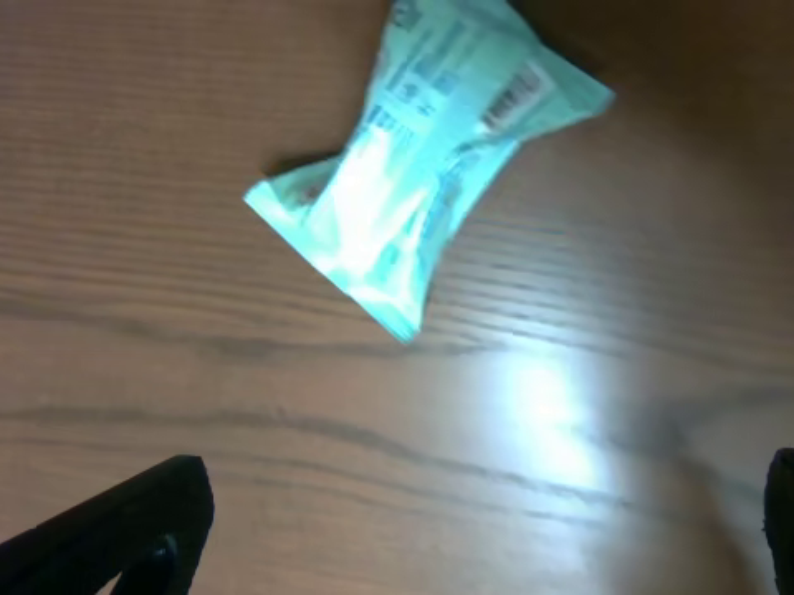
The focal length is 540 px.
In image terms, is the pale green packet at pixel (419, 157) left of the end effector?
yes
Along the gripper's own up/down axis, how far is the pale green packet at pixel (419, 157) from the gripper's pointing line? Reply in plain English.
Roughly 3.4cm up.
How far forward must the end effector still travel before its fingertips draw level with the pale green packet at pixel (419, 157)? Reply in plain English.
Looks like 11.6cm.
